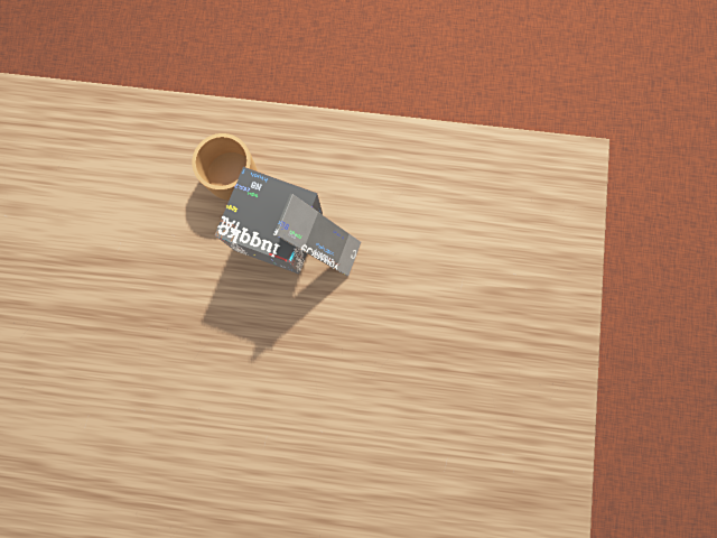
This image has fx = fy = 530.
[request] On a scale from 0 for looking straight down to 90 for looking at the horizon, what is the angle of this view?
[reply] 9 degrees
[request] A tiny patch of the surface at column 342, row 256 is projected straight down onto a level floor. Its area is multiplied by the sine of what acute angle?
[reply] 32 degrees
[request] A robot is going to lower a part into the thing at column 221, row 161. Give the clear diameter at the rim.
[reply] 0.062 m
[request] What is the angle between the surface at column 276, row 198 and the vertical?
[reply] 90 degrees
